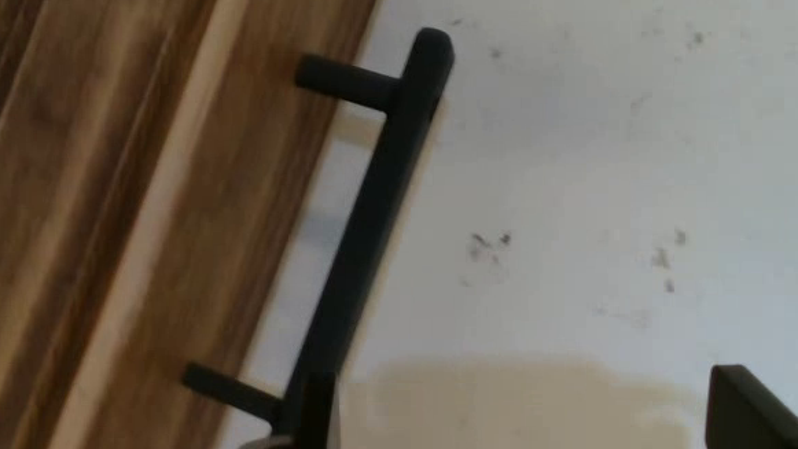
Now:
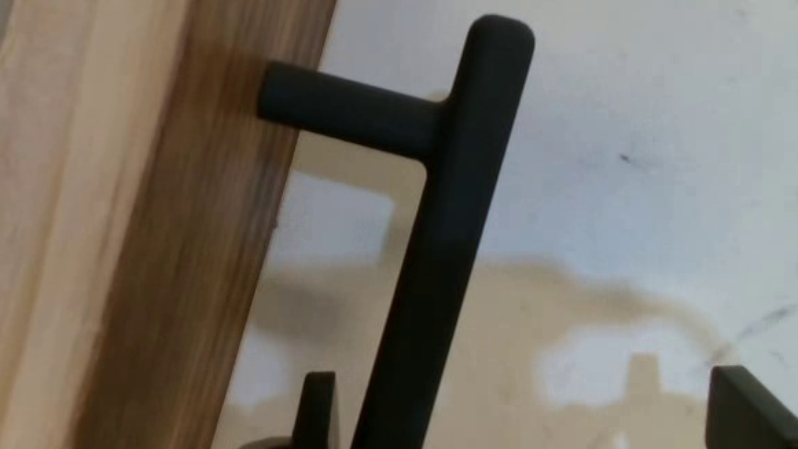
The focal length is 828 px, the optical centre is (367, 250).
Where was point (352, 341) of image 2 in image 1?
hidden
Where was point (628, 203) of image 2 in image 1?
out of view
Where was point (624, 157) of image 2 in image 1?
out of view
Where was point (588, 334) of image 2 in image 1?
out of view
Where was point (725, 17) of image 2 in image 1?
out of view
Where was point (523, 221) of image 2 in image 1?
out of view
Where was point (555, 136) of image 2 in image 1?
out of view
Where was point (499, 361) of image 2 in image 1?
out of view
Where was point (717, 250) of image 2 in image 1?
out of view
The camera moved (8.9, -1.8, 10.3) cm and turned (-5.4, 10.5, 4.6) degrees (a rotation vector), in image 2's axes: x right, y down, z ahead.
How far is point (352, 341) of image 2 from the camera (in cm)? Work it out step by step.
In image 1: hidden, so can't triangulate
Estimated depth ~ 24.9 cm
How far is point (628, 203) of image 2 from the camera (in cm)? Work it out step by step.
In image 1: out of view, so can't triangulate
Estimated depth ~ 24.2 cm
